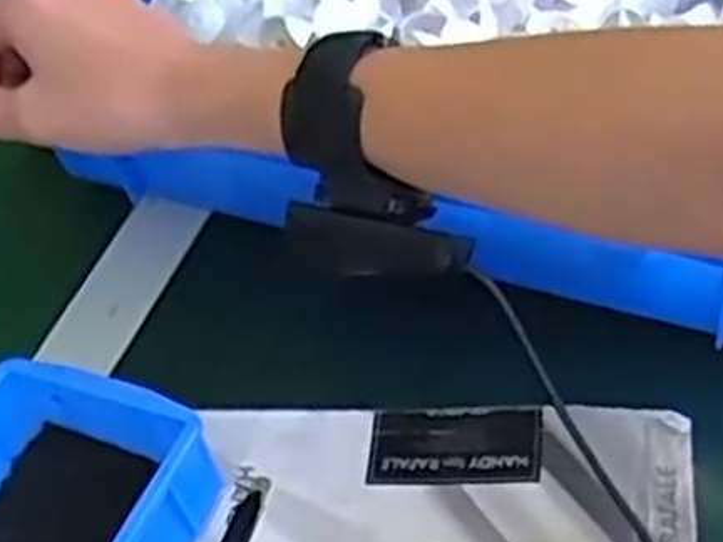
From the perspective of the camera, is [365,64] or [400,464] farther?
[400,464]

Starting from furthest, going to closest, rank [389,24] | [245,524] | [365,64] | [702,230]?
[389,24] → [245,524] → [365,64] → [702,230]

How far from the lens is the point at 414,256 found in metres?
0.446

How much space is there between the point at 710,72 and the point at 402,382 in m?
0.198

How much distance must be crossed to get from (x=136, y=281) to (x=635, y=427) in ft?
0.832

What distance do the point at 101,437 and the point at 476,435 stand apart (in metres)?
0.156

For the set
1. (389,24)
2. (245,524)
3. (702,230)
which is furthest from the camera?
(389,24)

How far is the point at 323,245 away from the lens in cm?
45.6

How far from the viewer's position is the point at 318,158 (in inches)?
17.12

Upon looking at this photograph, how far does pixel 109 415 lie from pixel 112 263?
13.8 centimetres

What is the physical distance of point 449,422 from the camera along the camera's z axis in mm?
487

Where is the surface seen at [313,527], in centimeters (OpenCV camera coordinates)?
(-2.0, 10.4, 46.3)

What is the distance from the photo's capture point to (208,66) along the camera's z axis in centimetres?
45.7

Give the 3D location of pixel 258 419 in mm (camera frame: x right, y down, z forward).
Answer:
(-44, 65, 505)

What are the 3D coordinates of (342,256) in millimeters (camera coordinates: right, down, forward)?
(-7, -5, 456)

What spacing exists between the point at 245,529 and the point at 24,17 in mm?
222

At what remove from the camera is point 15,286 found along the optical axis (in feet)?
5.233

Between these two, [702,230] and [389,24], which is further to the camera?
[389,24]

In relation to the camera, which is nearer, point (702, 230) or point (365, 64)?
point (702, 230)

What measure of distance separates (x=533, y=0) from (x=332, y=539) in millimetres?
267

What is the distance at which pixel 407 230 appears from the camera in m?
0.446

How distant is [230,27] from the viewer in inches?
23.74

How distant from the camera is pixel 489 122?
39.1 centimetres
